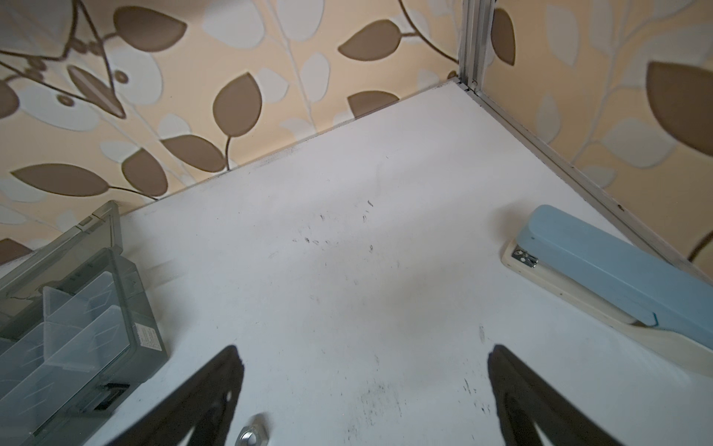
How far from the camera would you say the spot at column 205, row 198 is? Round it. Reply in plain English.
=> 46 centimetres, roughly.
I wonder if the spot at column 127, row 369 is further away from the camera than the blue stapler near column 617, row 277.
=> Yes.
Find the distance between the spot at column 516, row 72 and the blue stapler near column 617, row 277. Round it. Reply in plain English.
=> Close to 36 centimetres.
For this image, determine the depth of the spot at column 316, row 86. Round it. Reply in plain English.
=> It's 46 centimetres away.
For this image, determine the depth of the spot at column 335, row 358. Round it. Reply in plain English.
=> The depth is 25 centimetres.
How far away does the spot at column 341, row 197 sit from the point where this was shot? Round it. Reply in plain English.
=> The spot at column 341, row 197 sits about 38 centimetres away.
